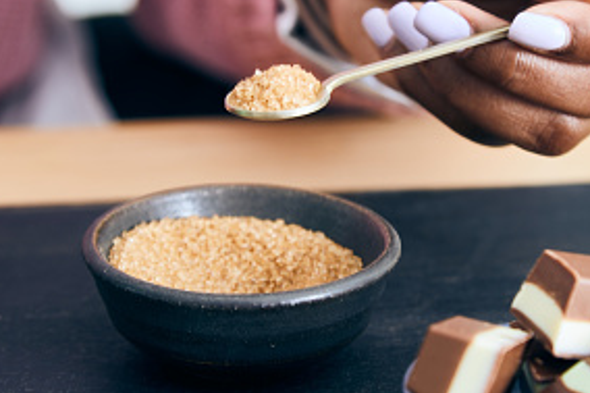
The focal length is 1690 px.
> Could you tell me how far apart the chocolate piece at (x=580, y=304) and the blue ceramic bowl at (x=246, y=315) really are?
About 8.3 cm apart.
> The blue ceramic bowl at (x=246, y=315) — depth?
Around 42.0 cm.
> Between the point at (x=541, y=296) and the point at (x=61, y=219), how far is it?
21.0 cm or so.
